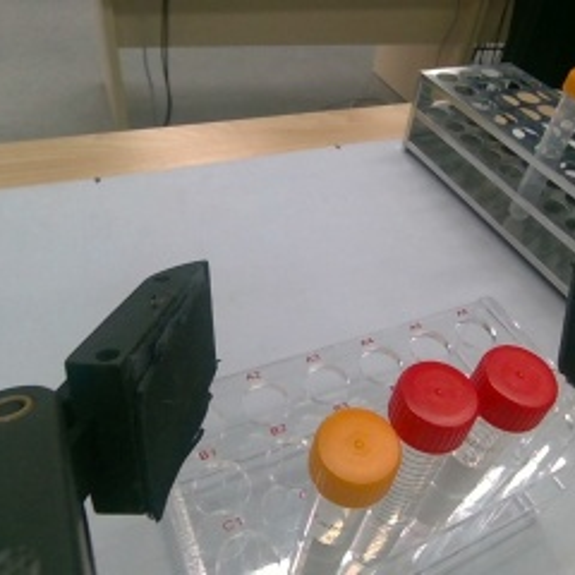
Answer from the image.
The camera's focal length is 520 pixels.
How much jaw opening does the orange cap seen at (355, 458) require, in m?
approx. 0.020 m
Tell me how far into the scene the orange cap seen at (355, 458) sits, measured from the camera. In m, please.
approx. 0.117 m
